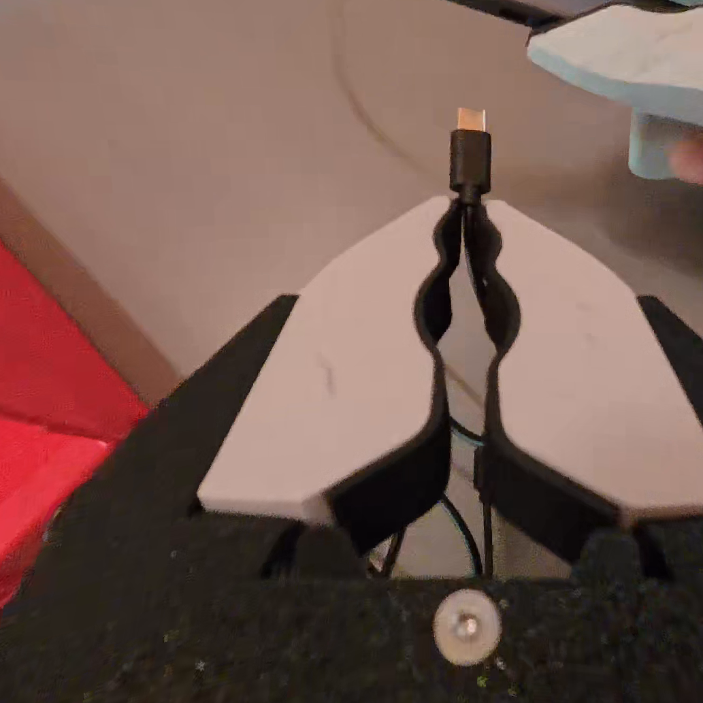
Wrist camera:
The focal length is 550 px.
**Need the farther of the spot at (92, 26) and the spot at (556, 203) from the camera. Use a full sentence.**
For the spot at (92, 26) versus the spot at (556, 203), the deeper object is the spot at (92, 26).

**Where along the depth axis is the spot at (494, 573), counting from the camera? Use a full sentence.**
Measured from the camera, the spot at (494, 573) is 228 mm away.

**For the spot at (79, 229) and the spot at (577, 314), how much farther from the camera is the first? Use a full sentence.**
Relative to the spot at (577, 314), the spot at (79, 229) is further back by 209 mm.

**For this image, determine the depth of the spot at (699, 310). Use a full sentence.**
The camera's distance to the spot at (699, 310) comes out to 212 mm.

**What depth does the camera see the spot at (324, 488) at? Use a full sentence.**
Looking through the camera, the spot at (324, 488) is about 71 mm away.

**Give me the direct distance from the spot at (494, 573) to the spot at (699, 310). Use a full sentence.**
The Euclidean distance from the spot at (494, 573) to the spot at (699, 310) measures 138 mm.

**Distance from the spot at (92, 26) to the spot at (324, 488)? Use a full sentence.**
The estimated distance from the spot at (92, 26) to the spot at (324, 488) is 333 mm.

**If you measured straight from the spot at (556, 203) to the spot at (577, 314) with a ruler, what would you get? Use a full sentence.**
The straight-line distance between the spot at (556, 203) and the spot at (577, 314) is 171 mm.

